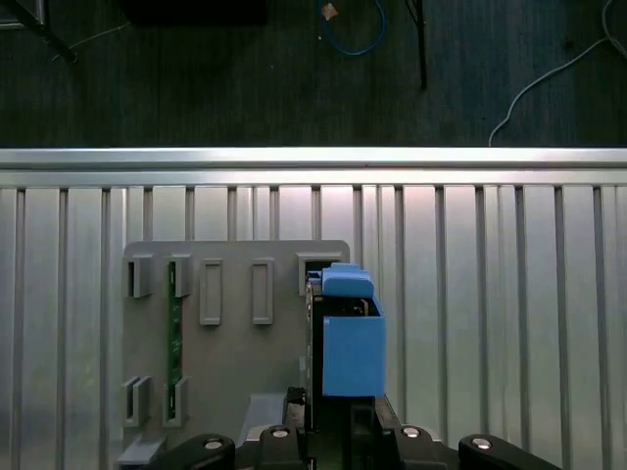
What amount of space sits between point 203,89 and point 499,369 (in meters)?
1.15

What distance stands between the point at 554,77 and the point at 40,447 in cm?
154.8

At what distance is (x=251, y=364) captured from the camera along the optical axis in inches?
13.85

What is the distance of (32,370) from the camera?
354 millimetres

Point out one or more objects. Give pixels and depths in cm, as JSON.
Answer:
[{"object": "memory stick", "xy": [174, 333], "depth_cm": 33.6}]

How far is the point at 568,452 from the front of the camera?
37.0cm

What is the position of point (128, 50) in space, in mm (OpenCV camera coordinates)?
(-581, -595, 1206)

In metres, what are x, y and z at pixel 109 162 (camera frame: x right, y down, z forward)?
(-0.193, -0.073, 0.363)

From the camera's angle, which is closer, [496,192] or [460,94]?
[496,192]

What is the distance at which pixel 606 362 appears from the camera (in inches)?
14.70

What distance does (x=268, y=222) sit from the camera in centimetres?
36.6

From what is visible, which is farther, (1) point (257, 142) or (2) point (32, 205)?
(1) point (257, 142)

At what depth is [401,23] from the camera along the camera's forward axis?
4.066 ft

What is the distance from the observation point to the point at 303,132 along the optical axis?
3.970ft

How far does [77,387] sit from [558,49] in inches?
61.41

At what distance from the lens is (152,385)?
348 mm

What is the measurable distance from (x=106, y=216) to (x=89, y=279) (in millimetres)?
61
